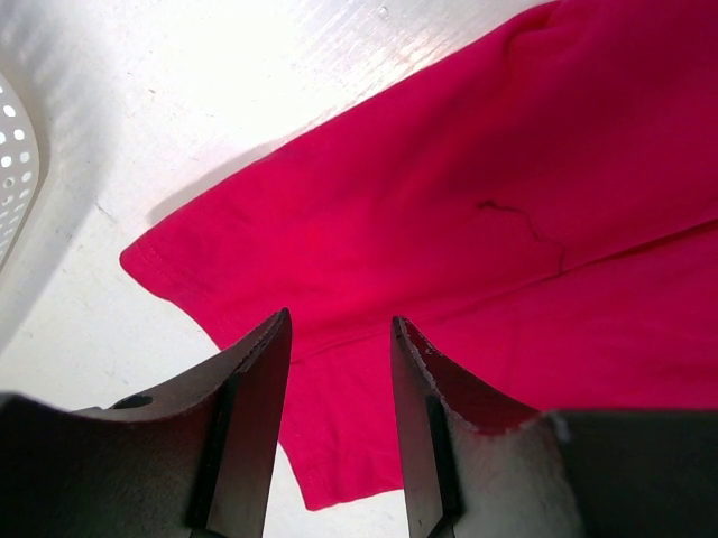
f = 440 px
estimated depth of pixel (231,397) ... 8.2cm
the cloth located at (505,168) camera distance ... 18.1cm
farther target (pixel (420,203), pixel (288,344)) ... pixel (420,203)
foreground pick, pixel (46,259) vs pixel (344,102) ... pixel (344,102)
